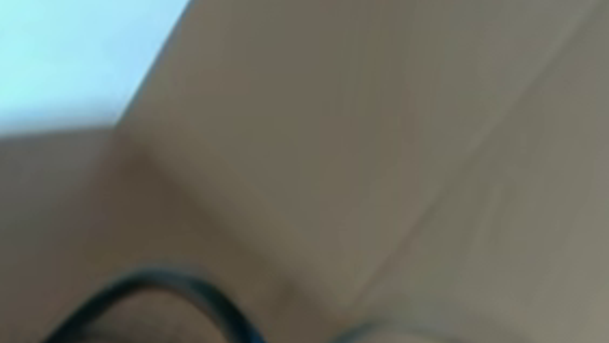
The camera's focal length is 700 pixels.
From this vantage point, how far off is the point at <346, 206>?
31.8 in
Can you measure the point at <381, 184> to the point at <346, 206>?
1.9 in
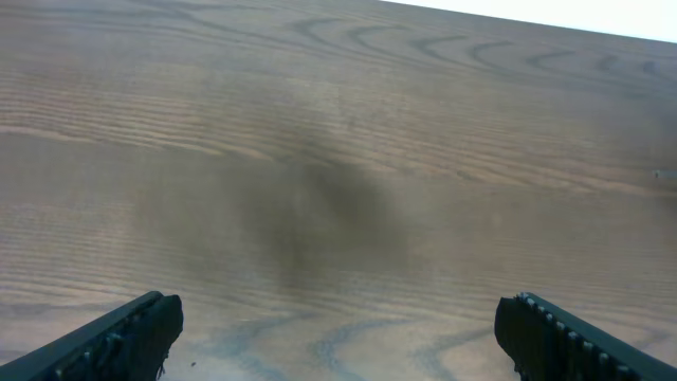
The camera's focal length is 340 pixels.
From this vantage point, how far off is the point at <138, 122>?
17.2 in
Can you measure the point at <71, 346> to the point at <409, 36>?
23.5 in
